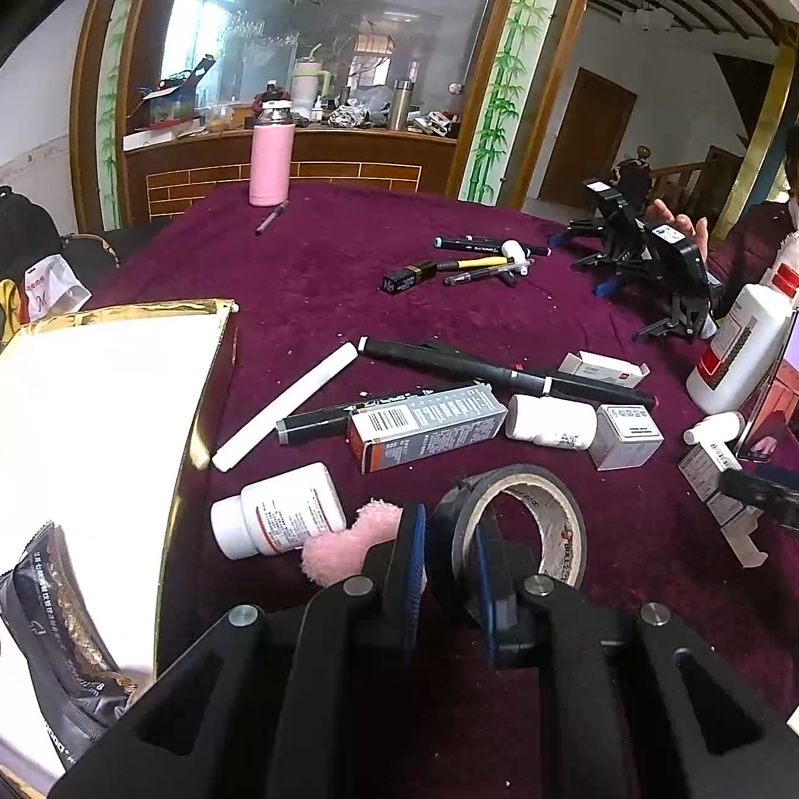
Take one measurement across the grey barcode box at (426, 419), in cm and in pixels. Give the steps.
Real size ≈ 3.6 cm
Edge pixels: (420, 396), (435, 453)
Apparent size = √((435 − 420)² + (453 − 396)²) = 59 px
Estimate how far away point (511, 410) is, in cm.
24.9
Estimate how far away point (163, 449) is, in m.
0.144
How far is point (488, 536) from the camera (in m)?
0.100
